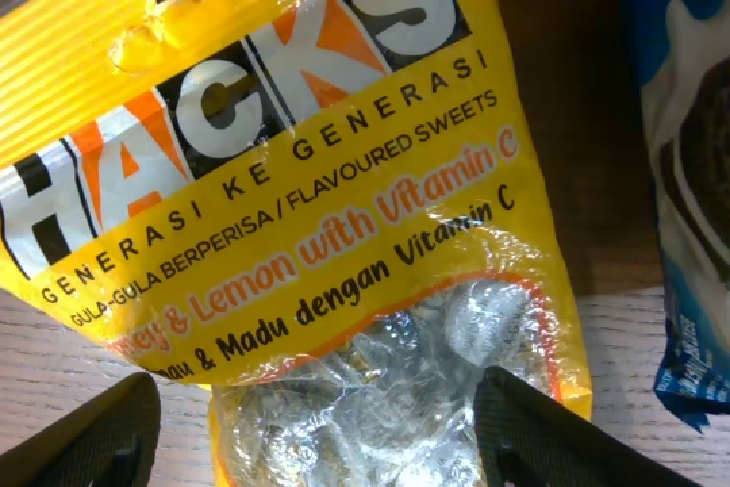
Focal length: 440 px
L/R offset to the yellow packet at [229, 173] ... left by 1.4 cm
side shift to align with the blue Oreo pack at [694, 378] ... right by 7.6 cm
